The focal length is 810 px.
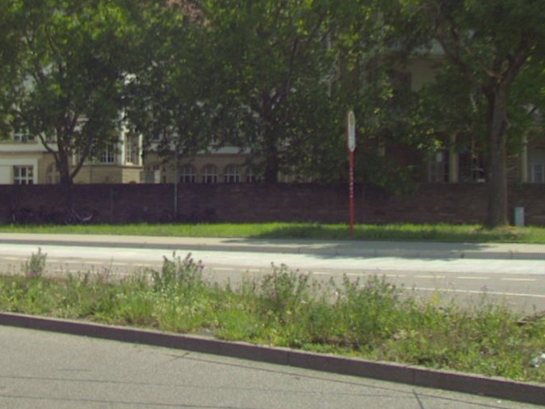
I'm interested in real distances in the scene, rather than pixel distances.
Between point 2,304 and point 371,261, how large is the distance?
11923mm

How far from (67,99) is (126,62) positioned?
3234mm

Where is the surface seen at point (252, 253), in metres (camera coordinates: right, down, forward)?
(-0.60, 1.27, 22.05)

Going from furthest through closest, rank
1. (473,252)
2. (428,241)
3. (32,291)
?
1. (428,241)
2. (473,252)
3. (32,291)

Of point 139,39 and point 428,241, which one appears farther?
point 139,39

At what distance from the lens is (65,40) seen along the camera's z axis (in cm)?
4297

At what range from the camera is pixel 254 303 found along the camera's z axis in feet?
28.1

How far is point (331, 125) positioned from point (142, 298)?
104 feet

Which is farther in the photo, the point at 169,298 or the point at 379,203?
the point at 379,203

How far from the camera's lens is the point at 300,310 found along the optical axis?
26.8ft

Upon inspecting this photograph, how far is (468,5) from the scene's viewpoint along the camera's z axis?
2613 cm

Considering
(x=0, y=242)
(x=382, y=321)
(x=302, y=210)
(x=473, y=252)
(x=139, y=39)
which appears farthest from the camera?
(x=302, y=210)

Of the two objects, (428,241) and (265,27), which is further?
(265,27)

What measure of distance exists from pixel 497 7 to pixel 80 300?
61.4 ft

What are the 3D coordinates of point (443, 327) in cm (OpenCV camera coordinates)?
(138, 100, 733)

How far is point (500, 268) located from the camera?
56.2 ft

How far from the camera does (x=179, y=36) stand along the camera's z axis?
146ft

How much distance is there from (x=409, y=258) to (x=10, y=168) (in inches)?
2372

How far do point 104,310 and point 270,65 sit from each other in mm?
28547

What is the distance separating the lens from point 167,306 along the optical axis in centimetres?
764

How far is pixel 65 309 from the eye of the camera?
8487 millimetres

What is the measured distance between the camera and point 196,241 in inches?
979

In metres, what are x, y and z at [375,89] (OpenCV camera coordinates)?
(5.79, -6.64, 50.23)
